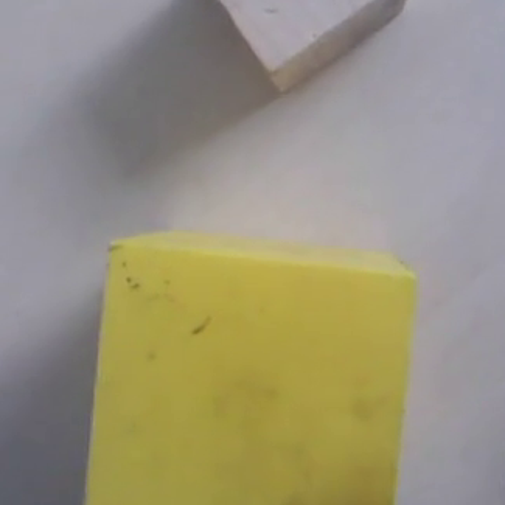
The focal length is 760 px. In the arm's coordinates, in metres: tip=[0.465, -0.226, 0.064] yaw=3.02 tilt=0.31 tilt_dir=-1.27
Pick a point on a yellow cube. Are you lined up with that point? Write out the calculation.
Yellow cube: pixel (254, 375)
Going straight down, the gripper lands at: (243, 394)
Gap right in the image: about 0.002 m
Gap up in the image: about 0.004 m
Image right, in the arm's axes = (cos(yaw), sin(yaw)) = (cos(3.02), sin(3.02)) = (-0.993, 0.121)
Image up, in the arm's axes = (-sin(yaw), cos(yaw)) = (-0.121, -0.993)
Move = gap right * image right + gap up * image up = 0.002 * (-0.993, 0.121) + 0.004 * (-0.121, -0.993) = (-0.002, -0.004) m
Goal = tip + move = (0.465, -0.226) + (-0.002, -0.004) = (0.463, -0.230) m
Distance to move = sqrt((-0.002)^2 + (-0.004)^2) = 0.004 m
Lined up (within 0.02 m)? 0.004 < 0.02, so yes
